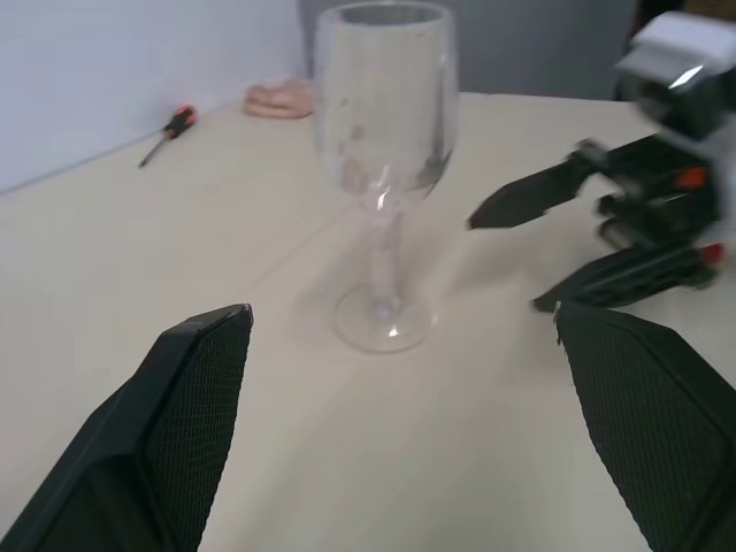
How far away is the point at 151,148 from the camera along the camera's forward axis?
581 millimetres

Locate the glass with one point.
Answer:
[384, 128]

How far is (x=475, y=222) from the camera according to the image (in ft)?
0.85

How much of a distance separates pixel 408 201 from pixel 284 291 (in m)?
0.13

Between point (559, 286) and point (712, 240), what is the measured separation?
8.0 centimetres

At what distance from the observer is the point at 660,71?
0.579 ft

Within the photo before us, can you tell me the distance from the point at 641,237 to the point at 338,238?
8.52 inches

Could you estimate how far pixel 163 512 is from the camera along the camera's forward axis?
0.202ft

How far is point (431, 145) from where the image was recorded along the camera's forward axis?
0.21 meters

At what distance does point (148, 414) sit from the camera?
6.0cm

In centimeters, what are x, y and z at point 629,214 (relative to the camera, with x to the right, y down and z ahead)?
(13.4, -3.3, 23.0)

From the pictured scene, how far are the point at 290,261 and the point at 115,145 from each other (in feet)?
1.33

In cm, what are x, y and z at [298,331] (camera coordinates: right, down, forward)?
(-4.3, 3.4, 28.6)

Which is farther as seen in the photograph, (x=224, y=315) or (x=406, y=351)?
(x=406, y=351)

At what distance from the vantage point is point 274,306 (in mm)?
306

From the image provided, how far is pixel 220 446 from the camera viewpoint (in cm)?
8.1

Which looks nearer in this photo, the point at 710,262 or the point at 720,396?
the point at 720,396

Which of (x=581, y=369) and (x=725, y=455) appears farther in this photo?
(x=581, y=369)
